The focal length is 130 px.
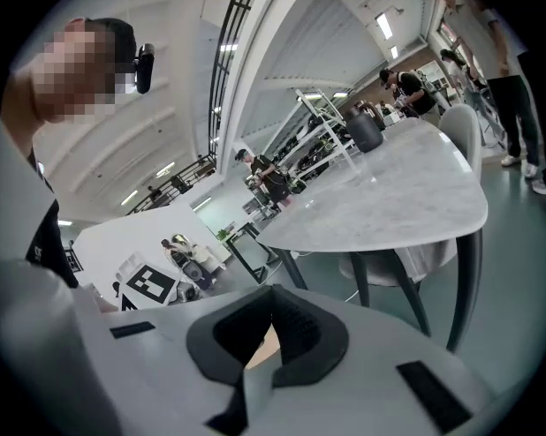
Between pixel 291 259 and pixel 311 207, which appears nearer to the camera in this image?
pixel 311 207

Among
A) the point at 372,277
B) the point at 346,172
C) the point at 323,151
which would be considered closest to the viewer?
the point at 372,277

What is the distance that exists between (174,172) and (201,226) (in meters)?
5.603

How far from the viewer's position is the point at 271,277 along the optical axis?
162.3 centimetres

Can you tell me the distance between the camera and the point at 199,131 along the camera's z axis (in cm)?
517.6

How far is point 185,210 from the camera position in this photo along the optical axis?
3.325 metres

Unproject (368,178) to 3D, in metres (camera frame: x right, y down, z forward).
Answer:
(0.249, -0.103, 0.298)

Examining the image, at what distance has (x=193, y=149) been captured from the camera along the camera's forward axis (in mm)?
5807

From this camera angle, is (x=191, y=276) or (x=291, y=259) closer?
(x=291, y=259)

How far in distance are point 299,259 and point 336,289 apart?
665 mm

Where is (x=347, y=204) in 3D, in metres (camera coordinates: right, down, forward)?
(0.164, -0.031, 0.271)

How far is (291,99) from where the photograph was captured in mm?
3096

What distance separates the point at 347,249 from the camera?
168mm

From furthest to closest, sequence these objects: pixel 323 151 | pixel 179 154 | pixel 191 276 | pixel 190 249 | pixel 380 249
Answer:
1. pixel 179 154
2. pixel 190 249
3. pixel 191 276
4. pixel 323 151
5. pixel 380 249

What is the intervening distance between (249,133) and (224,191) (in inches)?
123.75

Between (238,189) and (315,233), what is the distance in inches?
257.26

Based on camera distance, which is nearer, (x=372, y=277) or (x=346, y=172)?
(x=372, y=277)

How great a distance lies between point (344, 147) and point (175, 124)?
267.03 inches

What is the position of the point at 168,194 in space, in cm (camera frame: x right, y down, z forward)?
(-408.6, -93.0, 440.7)

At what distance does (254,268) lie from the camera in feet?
7.074

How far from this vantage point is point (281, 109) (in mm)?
3383

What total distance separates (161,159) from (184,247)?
582.4 centimetres

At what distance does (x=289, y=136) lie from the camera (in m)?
2.737
